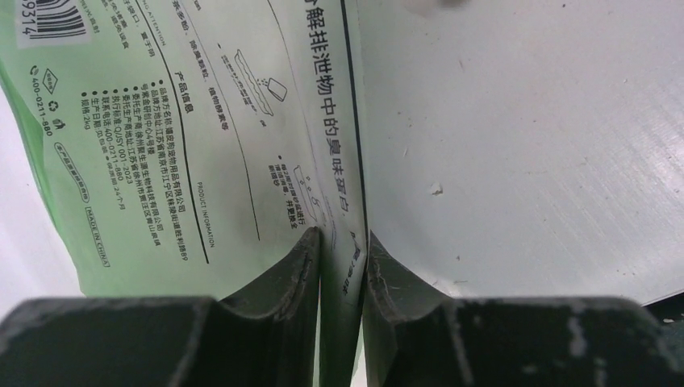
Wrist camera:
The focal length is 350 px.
Out of point (473, 167) and point (160, 288), closest to the camera is point (473, 167).
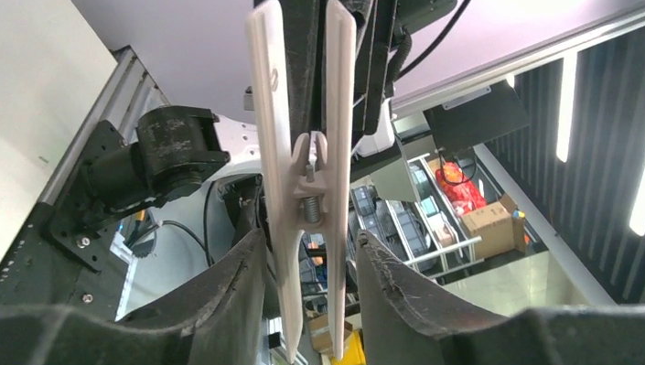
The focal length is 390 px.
Out of point (597, 172) and point (129, 246), closest to the camera is point (129, 246).
